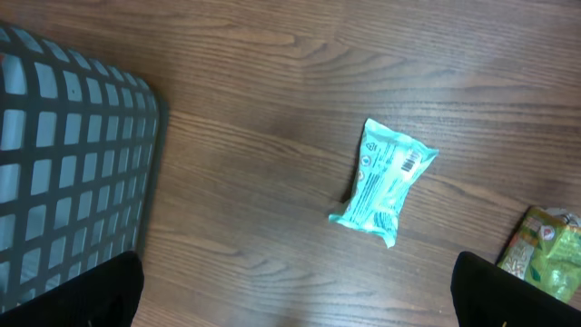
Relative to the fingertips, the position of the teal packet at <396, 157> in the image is higher.
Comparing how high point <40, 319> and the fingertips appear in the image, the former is lower.
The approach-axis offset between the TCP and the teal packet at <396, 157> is 8.9 in.
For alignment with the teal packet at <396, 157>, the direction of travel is right.
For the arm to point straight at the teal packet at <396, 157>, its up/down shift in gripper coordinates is 2.5 in down.
